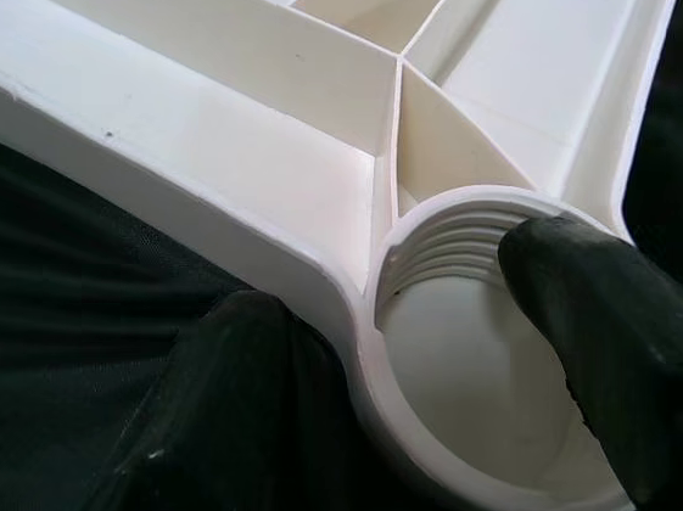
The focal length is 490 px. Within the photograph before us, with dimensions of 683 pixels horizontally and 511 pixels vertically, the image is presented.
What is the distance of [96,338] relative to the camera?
0.104 meters

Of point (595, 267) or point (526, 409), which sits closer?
point (595, 267)

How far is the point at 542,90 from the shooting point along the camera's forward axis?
14.4 cm

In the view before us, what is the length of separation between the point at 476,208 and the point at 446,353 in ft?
0.109

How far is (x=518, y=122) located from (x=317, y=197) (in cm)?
6.1

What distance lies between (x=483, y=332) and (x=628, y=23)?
128mm

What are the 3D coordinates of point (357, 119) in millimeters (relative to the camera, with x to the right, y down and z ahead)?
(4, -36, 129)

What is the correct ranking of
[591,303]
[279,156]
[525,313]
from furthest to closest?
1. [279,156]
2. [525,313]
3. [591,303]

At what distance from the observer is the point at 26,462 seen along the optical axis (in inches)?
3.59

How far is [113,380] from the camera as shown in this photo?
0.100 m

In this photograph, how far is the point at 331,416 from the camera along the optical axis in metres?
0.088

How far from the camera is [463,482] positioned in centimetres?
6.8

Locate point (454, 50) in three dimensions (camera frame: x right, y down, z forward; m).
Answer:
(0.033, -0.060, 0.141)

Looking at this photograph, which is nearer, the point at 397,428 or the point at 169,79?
the point at 397,428

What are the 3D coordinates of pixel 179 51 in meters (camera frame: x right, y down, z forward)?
(-0.048, -0.060, 0.144)

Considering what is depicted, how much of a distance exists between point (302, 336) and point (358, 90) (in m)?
0.066

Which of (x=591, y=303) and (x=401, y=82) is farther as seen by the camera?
(x=401, y=82)

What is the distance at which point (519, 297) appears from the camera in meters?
0.095

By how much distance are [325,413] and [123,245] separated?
0.061 m

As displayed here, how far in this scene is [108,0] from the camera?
0.145 m

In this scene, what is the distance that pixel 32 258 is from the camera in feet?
0.370

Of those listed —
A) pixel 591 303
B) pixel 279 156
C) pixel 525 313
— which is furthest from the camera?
pixel 279 156

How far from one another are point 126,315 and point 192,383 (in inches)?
1.91
